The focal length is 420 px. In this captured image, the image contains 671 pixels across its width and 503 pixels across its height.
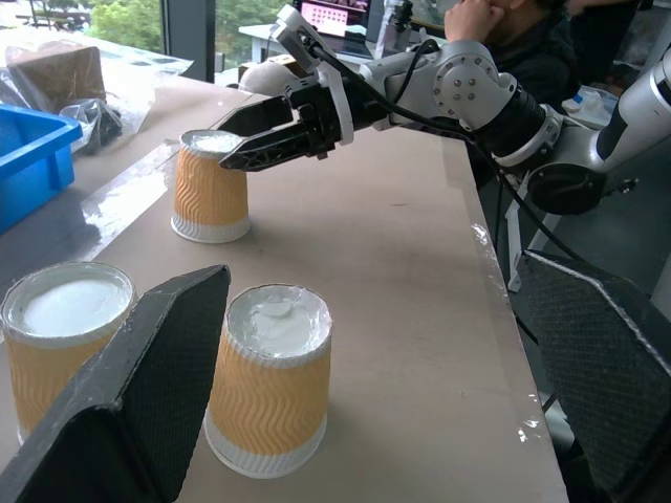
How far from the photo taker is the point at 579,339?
0.077 m

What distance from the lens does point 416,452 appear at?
0.811 ft

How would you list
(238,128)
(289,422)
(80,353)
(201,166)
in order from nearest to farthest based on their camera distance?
(80,353) → (289,422) → (201,166) → (238,128)

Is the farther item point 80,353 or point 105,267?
point 105,267

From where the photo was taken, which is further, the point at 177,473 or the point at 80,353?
the point at 80,353

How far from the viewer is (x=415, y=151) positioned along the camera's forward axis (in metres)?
0.650

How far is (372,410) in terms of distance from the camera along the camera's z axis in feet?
0.870

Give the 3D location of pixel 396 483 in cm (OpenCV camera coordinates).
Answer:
(3.4, 12.9, 23.0)

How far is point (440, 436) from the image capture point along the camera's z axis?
25.8cm

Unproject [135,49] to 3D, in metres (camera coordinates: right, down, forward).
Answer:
(-0.302, -0.308, 0.620)

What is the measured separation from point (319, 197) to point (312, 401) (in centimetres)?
30.0

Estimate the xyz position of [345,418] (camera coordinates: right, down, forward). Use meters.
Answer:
(0.006, 0.103, 0.257)

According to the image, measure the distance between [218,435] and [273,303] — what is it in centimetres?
7.9

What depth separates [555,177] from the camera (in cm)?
38.3

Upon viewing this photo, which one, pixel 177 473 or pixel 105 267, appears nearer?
pixel 177 473

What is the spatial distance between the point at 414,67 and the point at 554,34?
75.8 cm

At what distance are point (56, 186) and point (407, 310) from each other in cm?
33.9

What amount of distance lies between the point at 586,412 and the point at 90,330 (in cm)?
18.1

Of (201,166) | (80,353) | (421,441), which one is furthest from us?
(201,166)

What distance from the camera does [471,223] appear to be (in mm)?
492

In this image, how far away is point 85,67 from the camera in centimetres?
51.0

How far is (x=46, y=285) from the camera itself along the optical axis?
19.3 centimetres

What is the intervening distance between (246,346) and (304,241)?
0.726 ft
